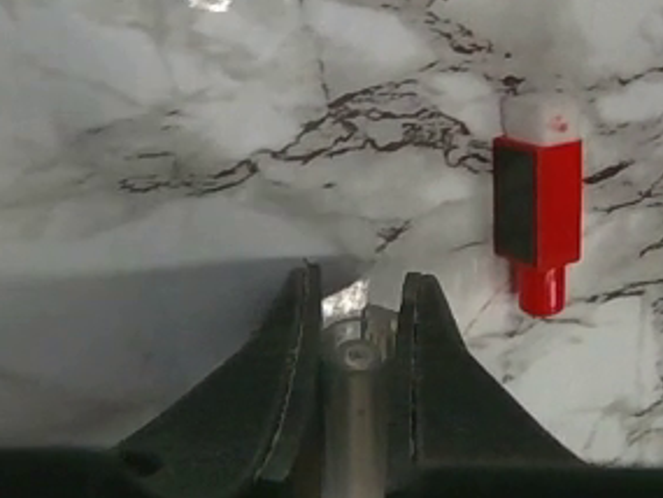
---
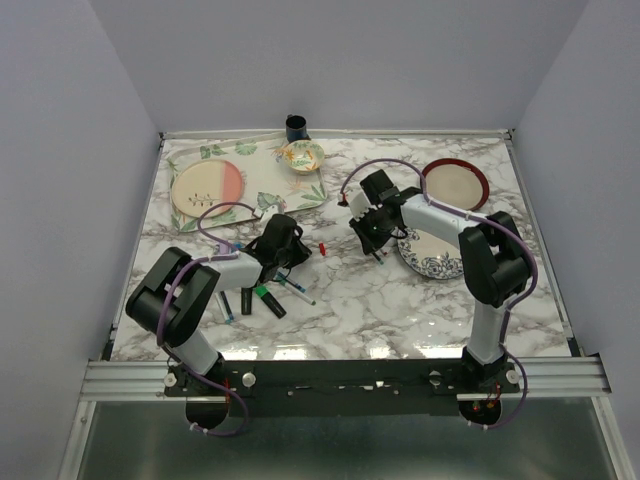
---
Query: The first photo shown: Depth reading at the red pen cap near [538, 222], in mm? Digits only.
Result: 160
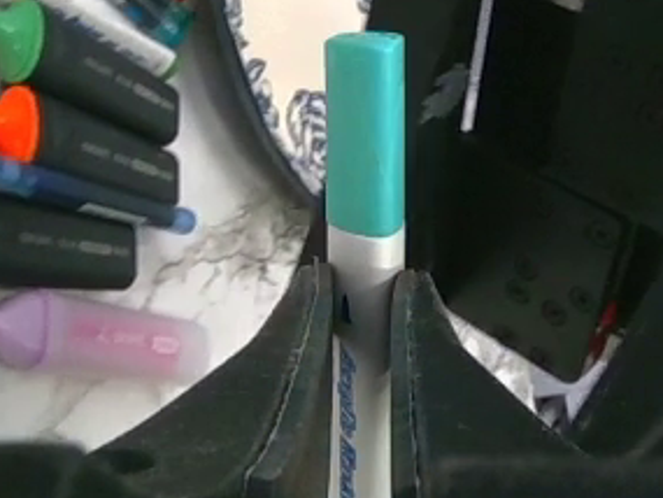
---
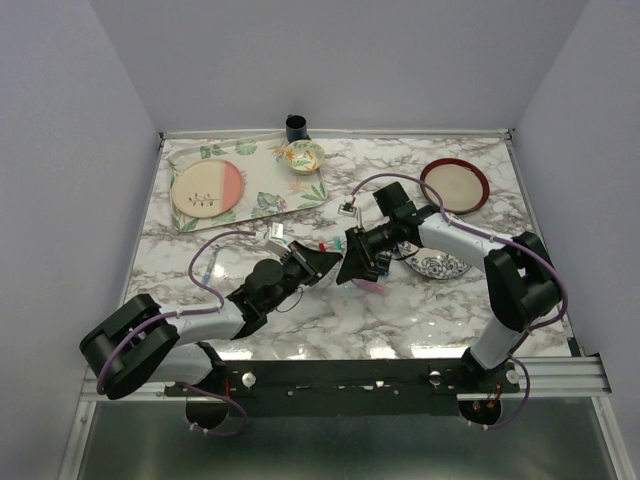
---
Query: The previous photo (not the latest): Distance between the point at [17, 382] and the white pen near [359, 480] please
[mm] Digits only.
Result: 147
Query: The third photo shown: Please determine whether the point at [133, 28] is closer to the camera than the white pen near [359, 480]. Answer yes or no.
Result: No.
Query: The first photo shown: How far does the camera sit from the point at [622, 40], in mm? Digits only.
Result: 174
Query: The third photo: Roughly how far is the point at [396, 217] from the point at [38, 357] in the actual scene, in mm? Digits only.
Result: 153
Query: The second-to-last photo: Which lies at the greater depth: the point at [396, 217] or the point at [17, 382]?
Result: point at [17, 382]
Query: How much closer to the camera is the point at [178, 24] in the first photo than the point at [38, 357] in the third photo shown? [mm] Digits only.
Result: 130
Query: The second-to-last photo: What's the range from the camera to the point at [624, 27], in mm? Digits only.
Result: 154
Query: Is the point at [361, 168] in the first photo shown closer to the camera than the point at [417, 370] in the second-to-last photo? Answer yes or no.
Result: No.
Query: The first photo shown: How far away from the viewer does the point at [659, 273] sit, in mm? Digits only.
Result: 198
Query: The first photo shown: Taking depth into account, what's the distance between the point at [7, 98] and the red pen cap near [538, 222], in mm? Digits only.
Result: 89
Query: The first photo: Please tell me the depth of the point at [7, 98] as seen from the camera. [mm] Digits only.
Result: 124
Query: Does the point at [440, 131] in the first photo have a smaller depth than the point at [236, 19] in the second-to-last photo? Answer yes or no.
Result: Yes.
